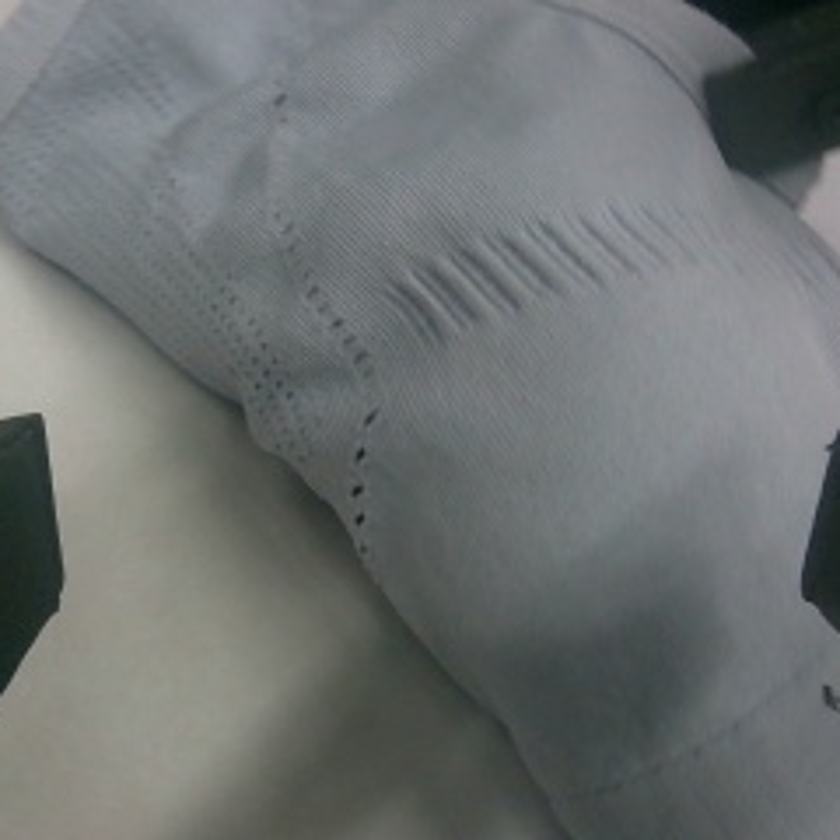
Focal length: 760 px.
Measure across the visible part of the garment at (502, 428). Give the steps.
Real size ≈ 11.3 cm
Endpoints: (360, 561), (763, 187)
Size in pixels = √((763 − 360)² + (561 − 187)²) = 550 px
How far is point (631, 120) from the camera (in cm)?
14.6
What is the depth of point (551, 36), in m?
0.154
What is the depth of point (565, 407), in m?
0.124
